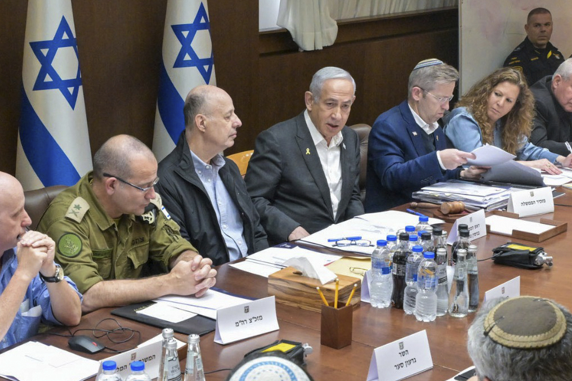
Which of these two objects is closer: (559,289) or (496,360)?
(496,360)

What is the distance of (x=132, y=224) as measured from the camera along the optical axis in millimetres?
3203

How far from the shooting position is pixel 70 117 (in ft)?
14.1

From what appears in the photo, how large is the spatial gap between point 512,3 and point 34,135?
4556 mm

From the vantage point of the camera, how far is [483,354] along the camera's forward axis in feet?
5.34

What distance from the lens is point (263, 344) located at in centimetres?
255

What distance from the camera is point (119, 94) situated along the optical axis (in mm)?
4939

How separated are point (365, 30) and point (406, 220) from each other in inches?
128

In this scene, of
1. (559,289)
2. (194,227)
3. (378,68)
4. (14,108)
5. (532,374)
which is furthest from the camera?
(378,68)

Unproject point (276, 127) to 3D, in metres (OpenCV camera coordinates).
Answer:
(-0.04, -0.28, 4.19)

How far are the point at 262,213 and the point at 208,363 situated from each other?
1646 mm

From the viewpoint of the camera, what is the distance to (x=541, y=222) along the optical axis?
150 inches

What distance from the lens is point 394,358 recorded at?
2.33 meters

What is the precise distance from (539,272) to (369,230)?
70cm

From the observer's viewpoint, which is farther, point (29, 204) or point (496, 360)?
point (29, 204)

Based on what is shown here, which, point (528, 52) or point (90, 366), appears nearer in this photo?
point (90, 366)

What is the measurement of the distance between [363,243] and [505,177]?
119 centimetres

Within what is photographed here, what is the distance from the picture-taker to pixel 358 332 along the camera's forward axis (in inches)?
105

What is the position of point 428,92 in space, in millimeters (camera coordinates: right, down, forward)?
(668, -460, 4431)

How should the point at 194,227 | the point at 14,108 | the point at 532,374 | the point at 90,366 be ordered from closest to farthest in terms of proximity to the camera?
the point at 532,374 → the point at 90,366 → the point at 194,227 → the point at 14,108

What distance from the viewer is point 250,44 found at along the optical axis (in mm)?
5597

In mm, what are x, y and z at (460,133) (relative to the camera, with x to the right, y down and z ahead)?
(881, -287, 4742)

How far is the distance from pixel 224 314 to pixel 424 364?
0.55 meters
